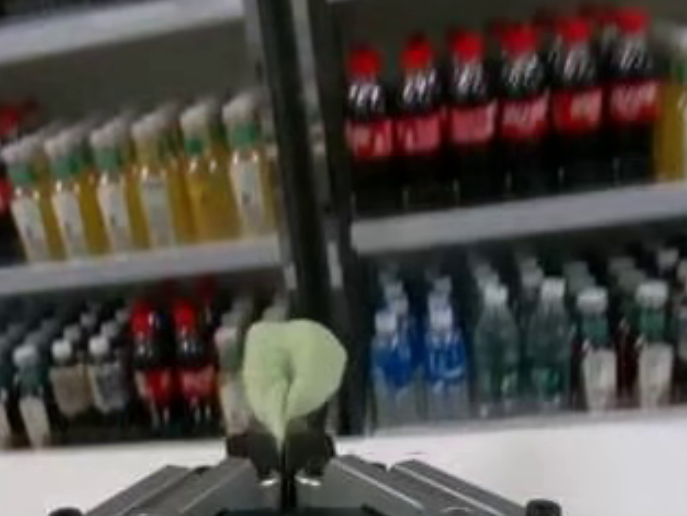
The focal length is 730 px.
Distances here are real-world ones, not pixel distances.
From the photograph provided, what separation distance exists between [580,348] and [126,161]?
0.735 metres

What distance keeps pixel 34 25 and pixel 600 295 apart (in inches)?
35.56

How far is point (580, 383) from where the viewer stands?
1.106 meters

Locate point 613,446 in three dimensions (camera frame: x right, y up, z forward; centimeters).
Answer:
(12.1, -8.6, 34.1)

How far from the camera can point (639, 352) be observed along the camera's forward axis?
1.083 meters

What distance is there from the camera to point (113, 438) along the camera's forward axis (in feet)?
3.784

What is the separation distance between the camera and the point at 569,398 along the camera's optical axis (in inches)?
43.47

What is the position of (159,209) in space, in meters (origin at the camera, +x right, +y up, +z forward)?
(-0.282, 0.073, 1.090)

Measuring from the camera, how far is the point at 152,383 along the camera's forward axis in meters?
1.143

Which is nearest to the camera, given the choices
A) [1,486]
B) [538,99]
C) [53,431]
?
[1,486]

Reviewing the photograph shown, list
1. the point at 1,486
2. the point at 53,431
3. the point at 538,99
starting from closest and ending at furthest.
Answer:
the point at 1,486 → the point at 538,99 → the point at 53,431

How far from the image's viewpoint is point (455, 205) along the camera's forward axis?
1.064m

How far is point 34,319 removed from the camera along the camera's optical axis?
132.2 centimetres

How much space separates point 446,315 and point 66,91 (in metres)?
0.820

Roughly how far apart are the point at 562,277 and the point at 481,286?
138 millimetres

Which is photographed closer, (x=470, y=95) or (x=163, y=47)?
(x=470, y=95)

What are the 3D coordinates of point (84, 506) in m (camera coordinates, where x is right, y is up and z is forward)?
(-0.127, -0.122, 0.341)

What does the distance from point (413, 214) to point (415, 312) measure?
0.191 m

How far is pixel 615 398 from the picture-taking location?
43.16 inches

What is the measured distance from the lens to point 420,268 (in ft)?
4.229

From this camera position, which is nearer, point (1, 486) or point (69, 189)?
point (1, 486)

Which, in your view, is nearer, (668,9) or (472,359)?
(472,359)

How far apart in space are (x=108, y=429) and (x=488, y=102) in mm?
784
